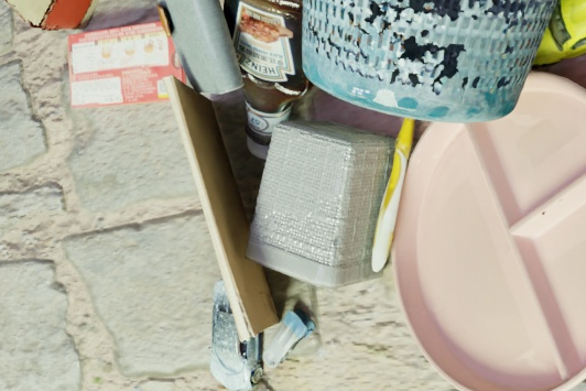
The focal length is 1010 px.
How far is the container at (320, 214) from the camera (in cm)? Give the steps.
Opposite edges: (333, 125), (310, 284)
Actual span parallel to the image plane ≈ 12.9 cm
Span in the image = √((333 − 310)² + (284 − 125)²) = 161 px
Distance from the camera = focal length × actual span / span in the image = 1010 × 12.9 / 161 = 80.9 cm
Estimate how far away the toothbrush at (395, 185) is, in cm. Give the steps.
Opposite edges: (408, 117), (375, 272)
Actual span parallel to the image plane ≈ 12.4 cm
Span in the image = √((408 − 375)² + (272 − 117)²) = 158 px
Distance from the camera = focal length × actual span / span in the image = 1010 × 12.4 / 158 = 79.3 cm
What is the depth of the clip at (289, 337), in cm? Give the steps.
Opposite edges: (263, 366), (311, 319)
Actual span parallel to the image plane ≈ 5.8 cm
Span in the image = √((311 − 263)² + (366 − 319)²) = 67 px
Distance from the camera = focal length × actual span / span in the image = 1010 × 5.8 / 67 = 87.4 cm
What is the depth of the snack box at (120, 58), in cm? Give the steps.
Opposite edges: (67, 67), (182, 67)
Actual span parallel to the image plane ≈ 11.1 cm
Span in the image = 182 − 67 = 115 px
Distance from the camera = focal length × actual span / span in the image = 1010 × 11.1 / 115 = 97.5 cm
